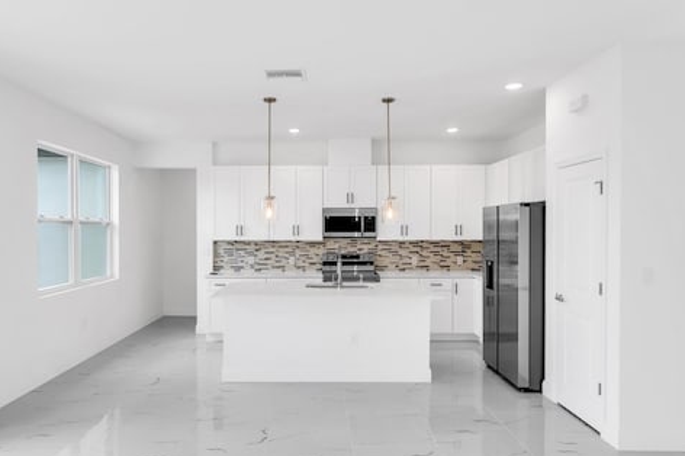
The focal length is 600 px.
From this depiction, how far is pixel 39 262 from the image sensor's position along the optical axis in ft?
18.4

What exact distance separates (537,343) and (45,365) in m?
4.46

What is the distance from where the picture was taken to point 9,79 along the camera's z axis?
4.76 meters

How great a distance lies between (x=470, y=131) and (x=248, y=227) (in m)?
3.11

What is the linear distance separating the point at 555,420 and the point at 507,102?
287 centimetres

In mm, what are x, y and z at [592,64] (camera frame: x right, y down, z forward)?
(1772, -1156, 4349)

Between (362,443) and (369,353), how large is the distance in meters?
1.77

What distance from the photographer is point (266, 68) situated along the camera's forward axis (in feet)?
14.9

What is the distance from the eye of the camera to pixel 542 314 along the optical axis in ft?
17.2

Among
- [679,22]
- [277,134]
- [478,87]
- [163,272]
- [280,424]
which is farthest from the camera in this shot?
[163,272]

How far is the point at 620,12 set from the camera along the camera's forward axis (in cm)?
342

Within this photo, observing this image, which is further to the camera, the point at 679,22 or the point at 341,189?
the point at 341,189

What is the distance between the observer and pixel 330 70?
458cm

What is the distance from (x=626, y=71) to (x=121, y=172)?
594 cm

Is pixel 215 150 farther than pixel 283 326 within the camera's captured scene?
Yes

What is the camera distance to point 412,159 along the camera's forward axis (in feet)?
27.3

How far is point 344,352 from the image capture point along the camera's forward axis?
5736 mm

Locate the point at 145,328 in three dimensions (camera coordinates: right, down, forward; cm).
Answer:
(-280, 144, 844)

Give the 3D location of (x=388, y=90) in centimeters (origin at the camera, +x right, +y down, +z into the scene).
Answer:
(39, -119, 526)

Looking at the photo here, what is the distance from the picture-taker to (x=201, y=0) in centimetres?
318

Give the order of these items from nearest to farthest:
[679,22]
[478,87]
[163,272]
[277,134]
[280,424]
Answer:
1. [679,22]
2. [280,424]
3. [478,87]
4. [277,134]
5. [163,272]

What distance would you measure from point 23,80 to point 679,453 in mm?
5479

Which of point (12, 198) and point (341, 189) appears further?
point (341, 189)
